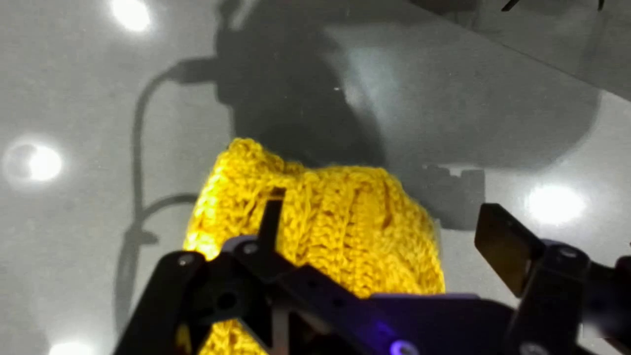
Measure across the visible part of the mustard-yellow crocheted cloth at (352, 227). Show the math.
True size ≈ 12.8 cm
Opposite edges: (201, 190), (437, 249)
Size in pixels = √((437 − 201)² + (249 − 190)²) = 243 px
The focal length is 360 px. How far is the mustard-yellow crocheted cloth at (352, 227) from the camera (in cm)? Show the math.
Depth = focal length × true size ÷ size in pixels = 360 × 12.8 ÷ 243 = 19.0 cm
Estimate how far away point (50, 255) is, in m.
0.23
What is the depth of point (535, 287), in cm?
9.1
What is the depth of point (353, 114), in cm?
23.5
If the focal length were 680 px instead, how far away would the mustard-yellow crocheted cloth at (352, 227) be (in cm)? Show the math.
Depth = focal length × true size ÷ size in pixels = 680 × 12.8 ÷ 243 = 35.8 cm
